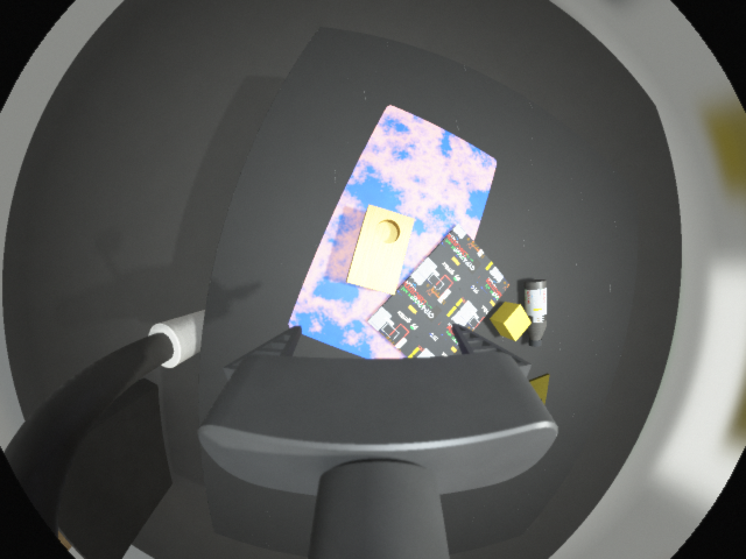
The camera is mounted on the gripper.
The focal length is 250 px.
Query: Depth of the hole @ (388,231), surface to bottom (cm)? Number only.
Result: 2
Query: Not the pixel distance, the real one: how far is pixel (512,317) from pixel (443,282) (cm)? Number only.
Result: 15
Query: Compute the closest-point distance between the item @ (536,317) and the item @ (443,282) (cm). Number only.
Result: 4
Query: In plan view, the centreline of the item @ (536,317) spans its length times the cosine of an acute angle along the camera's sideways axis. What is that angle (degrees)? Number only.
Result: 84
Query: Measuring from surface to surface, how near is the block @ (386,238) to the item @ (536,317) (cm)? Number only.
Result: 27
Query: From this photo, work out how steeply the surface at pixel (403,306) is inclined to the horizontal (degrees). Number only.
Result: 0
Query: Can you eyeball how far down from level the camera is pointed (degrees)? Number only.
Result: 83
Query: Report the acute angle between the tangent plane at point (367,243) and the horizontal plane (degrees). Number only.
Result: 0
